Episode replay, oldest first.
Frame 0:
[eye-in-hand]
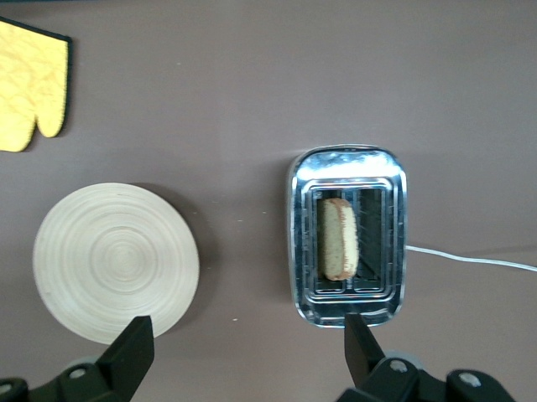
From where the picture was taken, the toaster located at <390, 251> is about 43.7 centimeters away.
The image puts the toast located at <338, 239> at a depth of 40.0 centimeters.
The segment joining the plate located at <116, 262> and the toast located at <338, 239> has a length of 43.7 centimeters.
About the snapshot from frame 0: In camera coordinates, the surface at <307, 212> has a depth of 42.7 centimeters.
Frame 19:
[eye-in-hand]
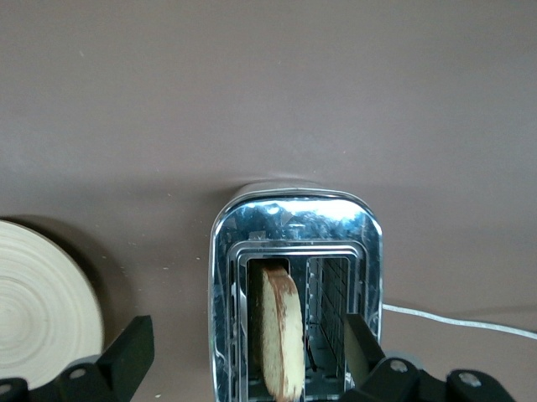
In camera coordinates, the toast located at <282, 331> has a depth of 24.3 centimeters.
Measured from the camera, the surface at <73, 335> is 43.6 centimeters away.
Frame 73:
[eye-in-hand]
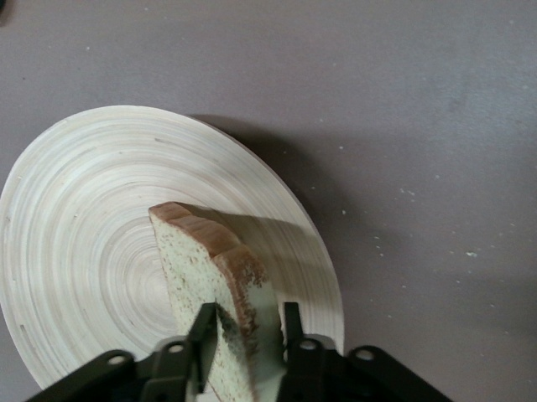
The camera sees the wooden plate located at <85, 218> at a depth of 26.5 centimeters.
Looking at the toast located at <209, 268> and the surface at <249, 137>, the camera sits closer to the toast located at <209, 268>.
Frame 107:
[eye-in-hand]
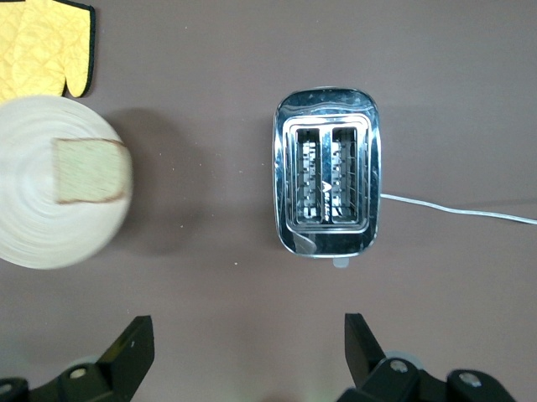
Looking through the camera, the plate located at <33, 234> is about 56.6 centimeters away.
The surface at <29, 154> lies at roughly 56.3 centimeters from the camera.
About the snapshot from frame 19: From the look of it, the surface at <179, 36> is 42.8 centimeters from the camera.
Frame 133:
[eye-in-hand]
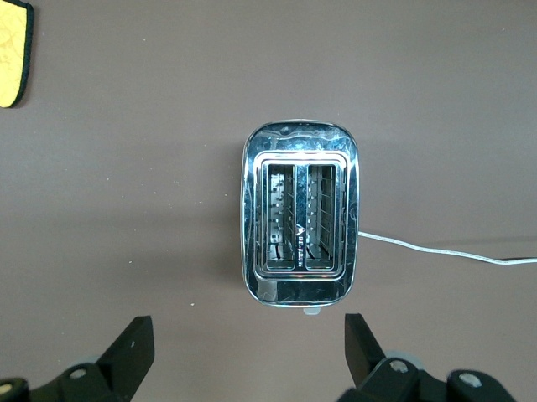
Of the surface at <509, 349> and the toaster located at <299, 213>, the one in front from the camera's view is the toaster located at <299, 213>.
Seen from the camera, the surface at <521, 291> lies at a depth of 62.5 centimeters.
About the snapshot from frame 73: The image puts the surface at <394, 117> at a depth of 20.8 centimeters.
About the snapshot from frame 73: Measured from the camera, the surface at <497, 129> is 19.3 centimeters away.
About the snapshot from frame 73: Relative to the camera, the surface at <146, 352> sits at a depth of 28.9 centimeters.
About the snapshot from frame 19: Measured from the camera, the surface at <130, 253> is 45.4 centimeters away.
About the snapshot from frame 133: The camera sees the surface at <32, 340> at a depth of 61.3 centimeters.
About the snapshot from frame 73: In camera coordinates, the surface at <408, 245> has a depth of 22.1 centimeters.
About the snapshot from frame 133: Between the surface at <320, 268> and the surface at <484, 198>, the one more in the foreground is the surface at <320, 268>.
